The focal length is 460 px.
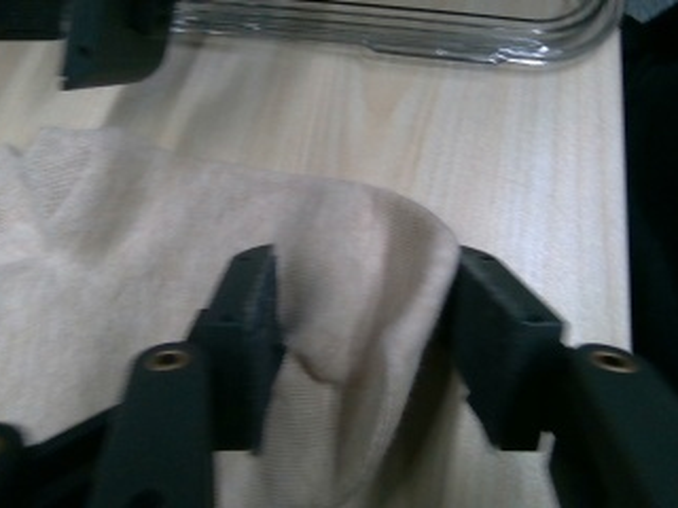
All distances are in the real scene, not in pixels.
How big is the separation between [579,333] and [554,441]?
0.172 feet

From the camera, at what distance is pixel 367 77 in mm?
142

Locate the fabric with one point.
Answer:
(369, 286)

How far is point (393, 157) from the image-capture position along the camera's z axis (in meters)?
0.13

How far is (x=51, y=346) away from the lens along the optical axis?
110 mm

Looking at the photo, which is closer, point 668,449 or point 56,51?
point 668,449

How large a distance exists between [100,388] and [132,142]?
0.07 m

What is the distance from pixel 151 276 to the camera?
117 millimetres

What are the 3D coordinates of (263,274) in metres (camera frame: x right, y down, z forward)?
(-0.014, 0.004, 0.087)

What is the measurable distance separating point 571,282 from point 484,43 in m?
0.08

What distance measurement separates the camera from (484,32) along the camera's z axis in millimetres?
145

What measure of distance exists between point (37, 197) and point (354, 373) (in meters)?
0.10

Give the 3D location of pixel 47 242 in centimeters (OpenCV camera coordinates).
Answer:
(-7.9, -0.3, 12.0)

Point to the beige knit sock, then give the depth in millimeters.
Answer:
[83,286], 116 millimeters

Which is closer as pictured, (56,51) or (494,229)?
(494,229)

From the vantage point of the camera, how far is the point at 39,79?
0.14 m

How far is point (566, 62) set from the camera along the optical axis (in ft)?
0.47

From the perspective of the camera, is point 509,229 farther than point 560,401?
Yes

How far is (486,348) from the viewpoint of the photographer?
78 millimetres
